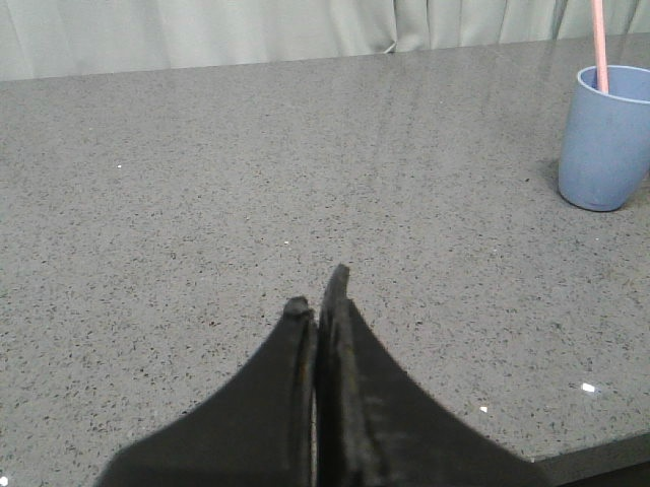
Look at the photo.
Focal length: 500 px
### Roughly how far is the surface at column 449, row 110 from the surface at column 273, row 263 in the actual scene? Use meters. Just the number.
0.34

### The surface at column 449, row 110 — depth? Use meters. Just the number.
0.61

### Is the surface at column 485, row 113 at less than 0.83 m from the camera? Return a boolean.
true

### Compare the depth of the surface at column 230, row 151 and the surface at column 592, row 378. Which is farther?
surface at column 230, row 151

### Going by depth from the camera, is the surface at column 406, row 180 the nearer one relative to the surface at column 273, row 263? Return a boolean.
false

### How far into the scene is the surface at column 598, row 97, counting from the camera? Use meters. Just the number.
0.38

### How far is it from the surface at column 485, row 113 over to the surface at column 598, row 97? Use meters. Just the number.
0.23

